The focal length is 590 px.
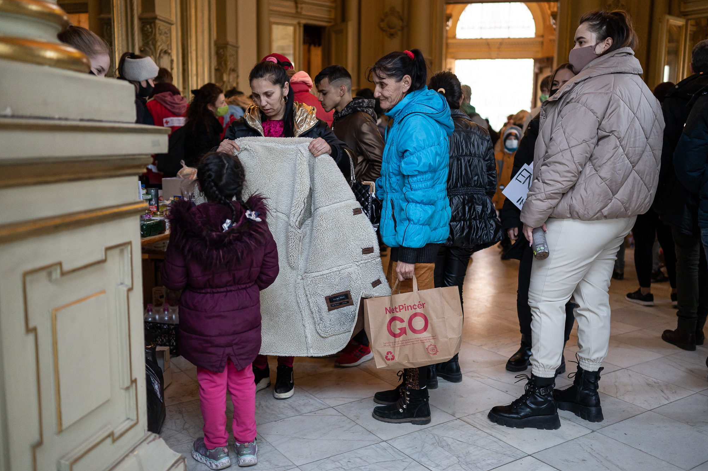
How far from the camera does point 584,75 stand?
7.75 ft

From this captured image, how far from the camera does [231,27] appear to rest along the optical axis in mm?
8750

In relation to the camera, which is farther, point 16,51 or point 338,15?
point 338,15

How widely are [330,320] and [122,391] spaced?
1.32 m

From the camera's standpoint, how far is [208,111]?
14.5 feet

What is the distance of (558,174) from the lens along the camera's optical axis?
2.32 meters

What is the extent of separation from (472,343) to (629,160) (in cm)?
173

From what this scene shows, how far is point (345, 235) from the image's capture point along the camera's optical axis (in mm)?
2586

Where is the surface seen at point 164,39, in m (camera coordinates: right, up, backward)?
(-2.16, 2.24, -6.71)

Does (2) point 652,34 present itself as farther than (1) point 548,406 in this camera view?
Yes

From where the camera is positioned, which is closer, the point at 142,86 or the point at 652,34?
the point at 142,86

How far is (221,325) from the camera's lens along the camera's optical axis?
213 centimetres

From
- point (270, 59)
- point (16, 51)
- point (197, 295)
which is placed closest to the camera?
point (16, 51)

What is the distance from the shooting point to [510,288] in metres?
5.25

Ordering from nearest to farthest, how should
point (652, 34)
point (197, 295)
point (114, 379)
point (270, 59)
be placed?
point (114, 379) → point (197, 295) → point (270, 59) → point (652, 34)

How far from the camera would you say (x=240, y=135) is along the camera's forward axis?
276cm

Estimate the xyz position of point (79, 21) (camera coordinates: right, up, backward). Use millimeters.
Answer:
(-2650, 2066, -5684)

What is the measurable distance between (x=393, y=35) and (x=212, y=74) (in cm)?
477

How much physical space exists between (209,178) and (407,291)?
0.98 metres

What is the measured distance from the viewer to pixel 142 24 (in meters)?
6.47

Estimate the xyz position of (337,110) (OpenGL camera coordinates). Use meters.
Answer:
(-0.10, 0.80, -3.75)

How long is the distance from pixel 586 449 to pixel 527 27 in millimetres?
19571

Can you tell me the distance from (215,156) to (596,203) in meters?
1.48
